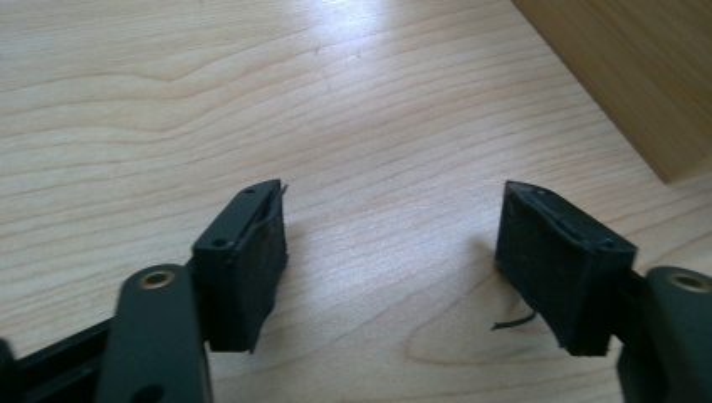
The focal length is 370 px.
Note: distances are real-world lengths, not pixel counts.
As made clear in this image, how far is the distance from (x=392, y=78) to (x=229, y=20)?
7.7cm

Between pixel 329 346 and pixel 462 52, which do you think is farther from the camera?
pixel 462 52

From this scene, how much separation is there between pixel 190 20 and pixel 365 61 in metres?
0.080

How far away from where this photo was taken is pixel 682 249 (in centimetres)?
10.6

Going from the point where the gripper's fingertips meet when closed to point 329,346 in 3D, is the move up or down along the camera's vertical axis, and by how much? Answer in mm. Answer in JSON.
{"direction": "down", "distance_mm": 31}

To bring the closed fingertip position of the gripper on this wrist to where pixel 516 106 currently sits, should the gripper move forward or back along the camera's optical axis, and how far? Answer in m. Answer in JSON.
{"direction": "forward", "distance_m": 0.020}

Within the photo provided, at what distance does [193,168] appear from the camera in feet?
0.401

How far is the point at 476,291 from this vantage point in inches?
4.03

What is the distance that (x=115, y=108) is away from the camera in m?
0.135

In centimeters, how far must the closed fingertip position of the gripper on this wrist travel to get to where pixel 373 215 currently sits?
0.5

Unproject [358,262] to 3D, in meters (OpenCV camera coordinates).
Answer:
(0.001, 0.018, 0.107)

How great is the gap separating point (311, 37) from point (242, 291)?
12.0 cm

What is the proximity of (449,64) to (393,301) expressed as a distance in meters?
0.096

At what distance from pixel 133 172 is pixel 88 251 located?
2.9cm

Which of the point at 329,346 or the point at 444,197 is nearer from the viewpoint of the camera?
the point at 329,346

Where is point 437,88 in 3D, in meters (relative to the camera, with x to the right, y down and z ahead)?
(0.031, -0.043, 0.138)

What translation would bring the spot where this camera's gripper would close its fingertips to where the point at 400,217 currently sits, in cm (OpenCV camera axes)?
(0.4, -0.3, 0.0)

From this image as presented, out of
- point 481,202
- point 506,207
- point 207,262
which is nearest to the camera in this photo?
point 207,262

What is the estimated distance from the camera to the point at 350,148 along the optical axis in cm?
12.6

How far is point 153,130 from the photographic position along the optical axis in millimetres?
130

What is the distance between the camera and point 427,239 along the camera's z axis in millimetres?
110

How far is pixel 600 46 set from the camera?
0.413 ft

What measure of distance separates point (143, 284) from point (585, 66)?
0.509 ft

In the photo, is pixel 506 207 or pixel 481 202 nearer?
pixel 506 207

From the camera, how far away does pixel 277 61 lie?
0.145 meters

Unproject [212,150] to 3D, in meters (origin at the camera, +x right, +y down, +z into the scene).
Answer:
(-0.050, -0.018, 0.126)

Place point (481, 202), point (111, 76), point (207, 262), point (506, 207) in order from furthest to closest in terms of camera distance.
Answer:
point (111, 76)
point (481, 202)
point (506, 207)
point (207, 262)
